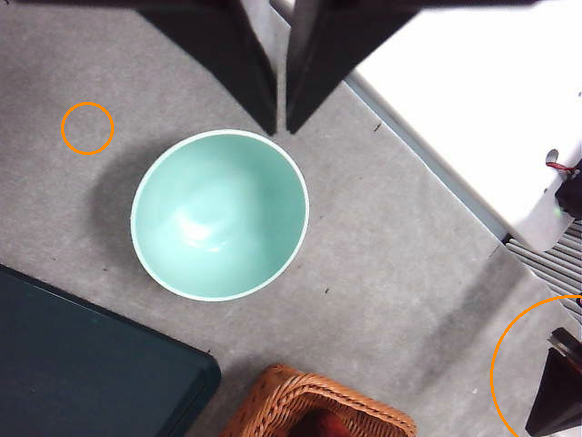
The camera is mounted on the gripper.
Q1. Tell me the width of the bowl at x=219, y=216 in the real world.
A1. 12.1 centimeters

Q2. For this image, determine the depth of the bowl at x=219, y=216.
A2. 32.7 centimeters

